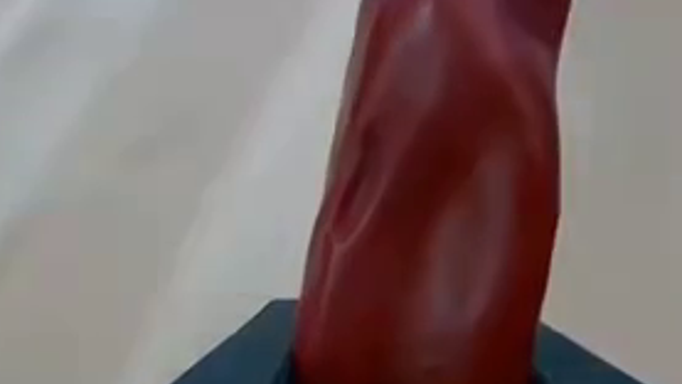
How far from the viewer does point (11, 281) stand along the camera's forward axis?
0.23m

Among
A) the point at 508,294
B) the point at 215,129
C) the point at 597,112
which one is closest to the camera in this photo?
the point at 508,294

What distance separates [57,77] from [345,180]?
19.3 centimetres

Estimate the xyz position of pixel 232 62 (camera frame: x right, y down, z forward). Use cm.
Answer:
(-3.6, -4.3, 26.4)

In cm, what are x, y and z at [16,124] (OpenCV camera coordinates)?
(-10.2, -2.1, 24.6)

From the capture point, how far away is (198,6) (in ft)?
0.88

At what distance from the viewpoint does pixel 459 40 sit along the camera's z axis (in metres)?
0.08

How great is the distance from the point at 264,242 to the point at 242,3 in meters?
0.08

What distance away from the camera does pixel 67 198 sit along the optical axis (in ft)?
0.80

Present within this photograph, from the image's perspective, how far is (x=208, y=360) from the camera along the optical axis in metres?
0.08

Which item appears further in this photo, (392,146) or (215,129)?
(215,129)

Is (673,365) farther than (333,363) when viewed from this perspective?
Yes

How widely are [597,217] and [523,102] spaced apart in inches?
7.88

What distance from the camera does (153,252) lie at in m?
0.24

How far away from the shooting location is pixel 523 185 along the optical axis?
0.08m

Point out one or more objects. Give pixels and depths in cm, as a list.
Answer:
- dark red chili pepper (437, 185): 8.1 cm

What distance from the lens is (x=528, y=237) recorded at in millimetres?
81

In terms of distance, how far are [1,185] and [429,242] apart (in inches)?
7.68
